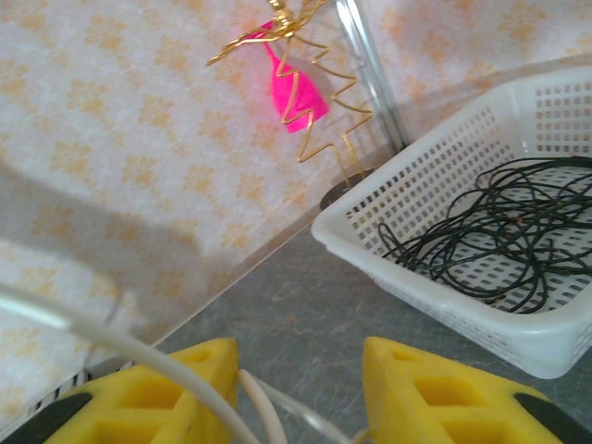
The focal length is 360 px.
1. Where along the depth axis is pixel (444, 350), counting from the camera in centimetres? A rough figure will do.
31 centimeters
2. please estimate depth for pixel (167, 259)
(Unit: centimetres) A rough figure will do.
61 centimeters
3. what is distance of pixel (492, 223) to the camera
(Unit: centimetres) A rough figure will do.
39 centimeters
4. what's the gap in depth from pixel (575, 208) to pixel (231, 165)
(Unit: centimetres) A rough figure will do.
28 centimeters
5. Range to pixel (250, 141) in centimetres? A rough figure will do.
65 centimeters
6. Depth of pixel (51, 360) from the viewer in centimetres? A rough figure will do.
56 centimeters
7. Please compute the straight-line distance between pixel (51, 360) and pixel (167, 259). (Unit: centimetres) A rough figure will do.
23 centimeters
